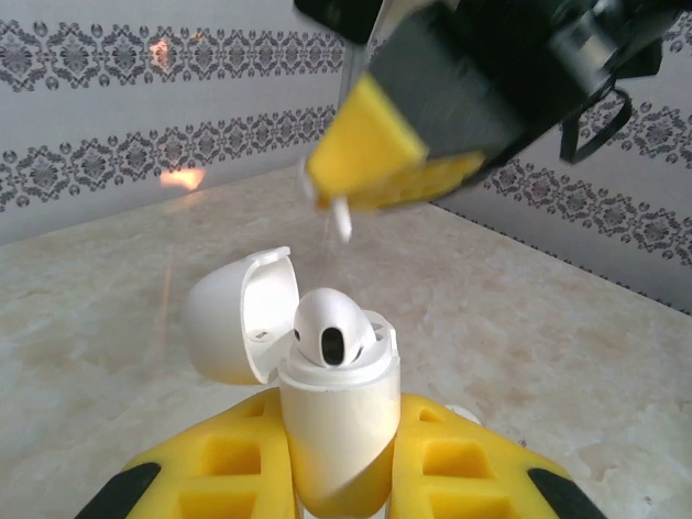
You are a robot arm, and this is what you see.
[request] Could you estimate how far the point at (50, 199) is from the camera in centimetres?
[reply] approximately 53.9 cm
[request] What is the direct line distance between the charging case located at (337, 418) and the point at (471, 435) in centimetres?
[reply] approximately 2.4 cm
[request] Less than 4.9 cm between the lens and the charging case located at (337, 418)? (yes/no)
[reply] no
[request] How far is the point at (512, 306) from me, looking through this camera in centimetres?
[reply] approximately 55.5 cm
[request] Which is the far one, the point at (18, 108) or the point at (561, 232)?
[reply] the point at (561, 232)
[request] Work out how much farther the point at (391, 252) lies from the camera than the point at (471, 435) does. (in centimetres)
[reply] approximately 55.5 cm
